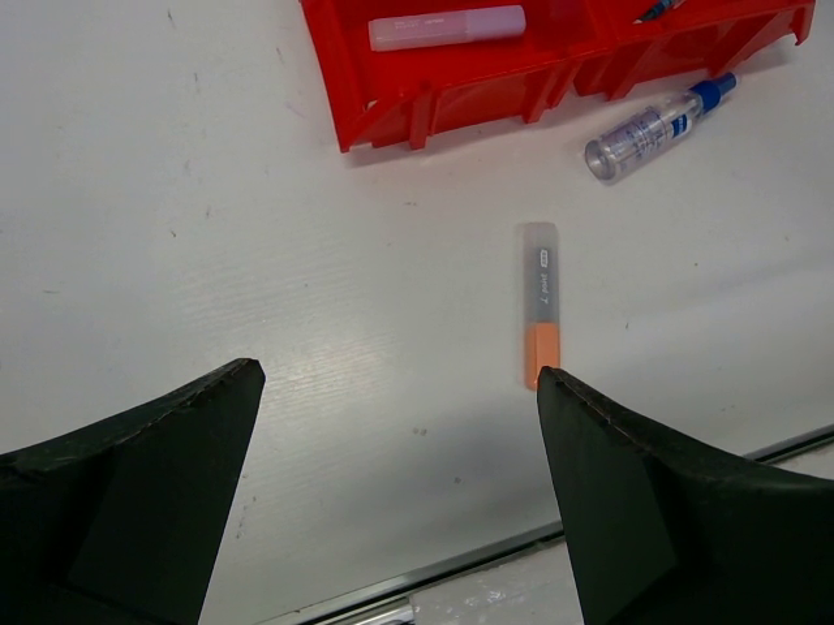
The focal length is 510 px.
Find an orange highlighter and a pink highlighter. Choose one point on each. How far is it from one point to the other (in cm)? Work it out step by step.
Orange highlighter: at (540, 235), depth: about 36.4 cm
Pink highlighter: at (497, 22), depth: about 37.5 cm
Gap across the image: about 16.2 cm
Depth gap = 37.5 - 36.4 = 1.1 cm
Total distance = sqrt(gap across the image^2 + depth gap^2) = sqrt(16.2^2 + 1.1^2) = 16.2 cm
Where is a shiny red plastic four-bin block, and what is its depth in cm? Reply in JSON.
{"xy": [409, 97], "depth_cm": 30.0}
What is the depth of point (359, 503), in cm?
33.3
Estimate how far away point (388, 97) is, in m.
0.305
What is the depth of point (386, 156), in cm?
37.3
